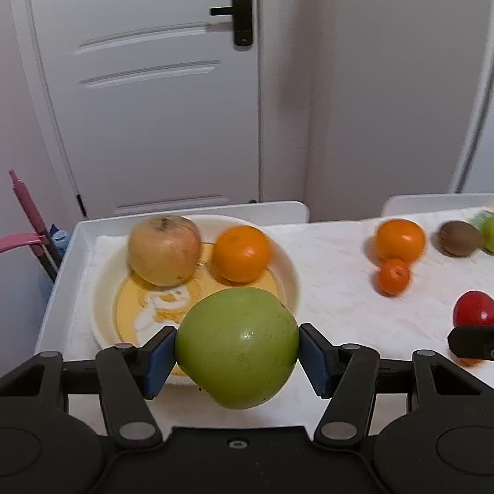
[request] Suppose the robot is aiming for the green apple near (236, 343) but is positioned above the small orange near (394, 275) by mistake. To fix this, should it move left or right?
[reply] Left.
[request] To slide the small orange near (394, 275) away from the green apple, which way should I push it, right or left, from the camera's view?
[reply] Right.
